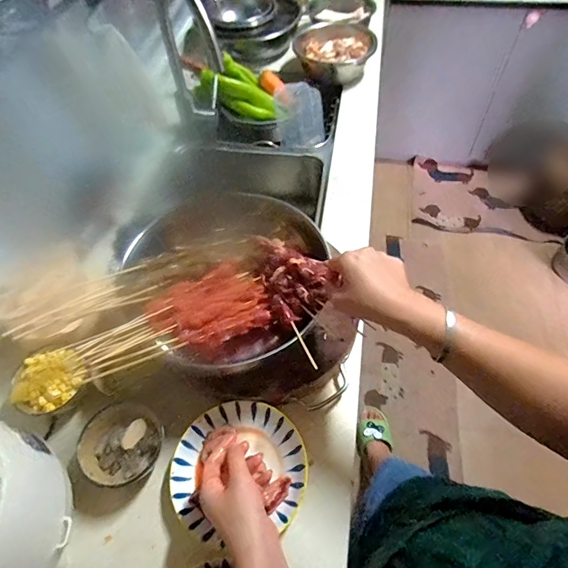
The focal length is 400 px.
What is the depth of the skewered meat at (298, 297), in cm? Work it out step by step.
Edges: (259, 238), (335, 288)
Actual size ≈ 12.7 cm
Apparent size = √((335 - 259)² + (288 - 238)²) = 91 px
Distance from the camera = focal length × actual size / apparent size = 400 × 12.7 / 91 = 55.8 cm
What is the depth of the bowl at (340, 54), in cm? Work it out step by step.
Edges: (292, 47), (377, 47)
Actual size ≈ 23.4 cm
Apparent size = 377 - 292 = 85 px
Distance from the camera = focal length × actual size / apparent size = 400 × 23.4 / 85 = 110.1 cm
